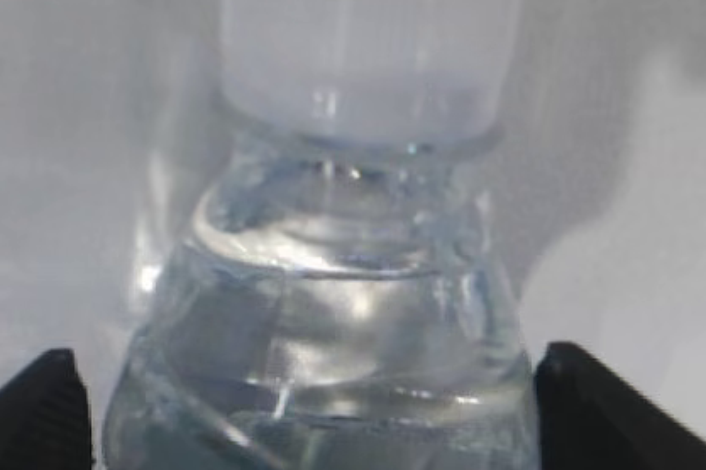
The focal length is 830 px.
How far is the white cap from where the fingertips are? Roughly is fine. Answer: approximately 2 inches
